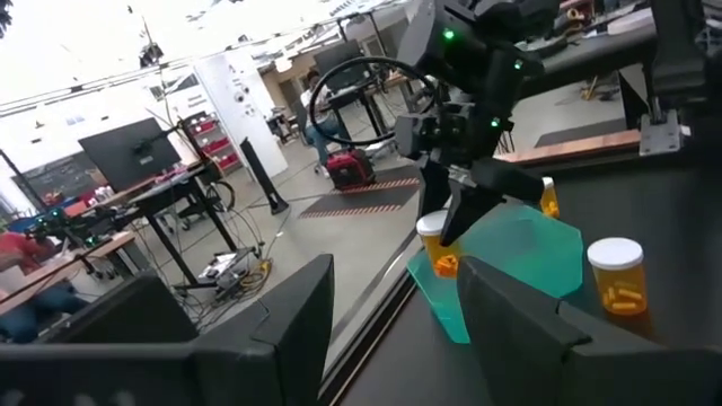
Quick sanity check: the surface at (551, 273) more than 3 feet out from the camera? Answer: No.
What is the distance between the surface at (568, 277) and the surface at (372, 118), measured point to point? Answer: Approximately 13.0 feet.
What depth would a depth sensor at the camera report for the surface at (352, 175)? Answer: Approximately 12.7 feet.
